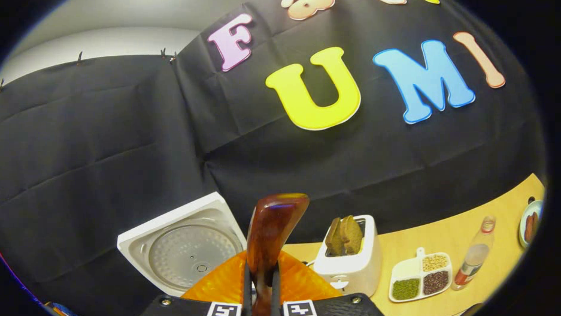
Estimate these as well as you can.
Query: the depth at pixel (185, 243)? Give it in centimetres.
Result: 28.0 centimetres.
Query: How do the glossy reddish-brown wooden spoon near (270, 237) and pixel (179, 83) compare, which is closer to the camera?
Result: The glossy reddish-brown wooden spoon near (270, 237).
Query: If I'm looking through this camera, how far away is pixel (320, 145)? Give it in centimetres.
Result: 70.9 centimetres.
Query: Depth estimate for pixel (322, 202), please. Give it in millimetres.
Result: 744 millimetres.
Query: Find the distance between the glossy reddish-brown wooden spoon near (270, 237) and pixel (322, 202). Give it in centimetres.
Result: 69.3 centimetres.
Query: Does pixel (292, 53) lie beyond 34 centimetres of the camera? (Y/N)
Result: Y.
